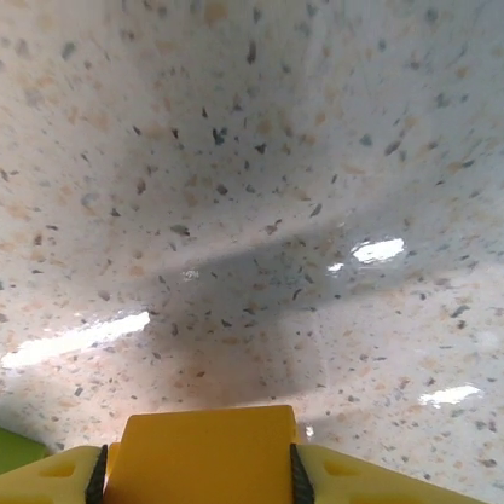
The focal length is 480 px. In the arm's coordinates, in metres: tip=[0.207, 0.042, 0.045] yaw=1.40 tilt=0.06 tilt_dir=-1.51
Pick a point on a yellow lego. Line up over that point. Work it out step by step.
Yellow lego: pixel (196, 479)
Where the gripper would land: (198, 470)
Offset right in the image ≈ 0.000 m
Offset up in the image ≈ 0.004 m
Image right, in the arm's axes = (cos(yaw), sin(yaw)) = (cos(1.40), sin(1.40)) = (0.170, 0.985)
Image up, in the arm's axes = (-sin(yaw), cos(yaw)) = (-0.985, 0.170)
Move = offset right · image right + offset up · image up = 0.000 · (0.170, 0.985) + 0.004 · (-0.985, 0.170) = (-0.004, 0.001) m
Goal = tip + move = (0.207, 0.042) + (-0.004, 0.001) = (0.203, 0.043) m
Length of the move = √((-0.004)² + 0.001²) = 0.004 m
Lined up before the move (within 0.02 m)? 0.004 < 0.02, so yes
